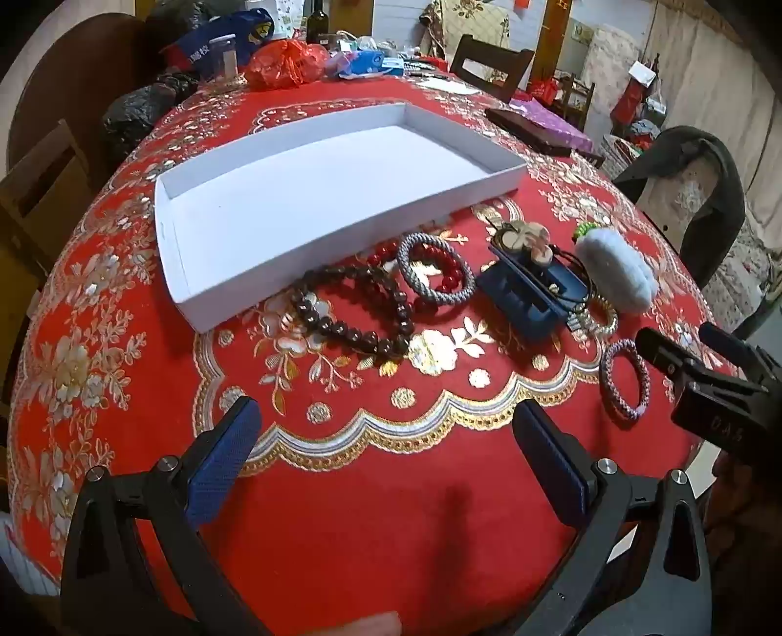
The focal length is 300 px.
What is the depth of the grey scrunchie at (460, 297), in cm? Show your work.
Physical size ≈ 5.7 cm
Opposite edges: (401, 240), (467, 300)
Apparent size = √((467 − 401)² + (300 − 240)²) = 89 px
Distance from the camera = focal length × physical size ÷ apparent size = 300 × 5.7 ÷ 89 = 19.2 cm
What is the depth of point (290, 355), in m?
0.164
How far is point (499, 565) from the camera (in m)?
0.105
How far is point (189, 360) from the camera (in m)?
0.156
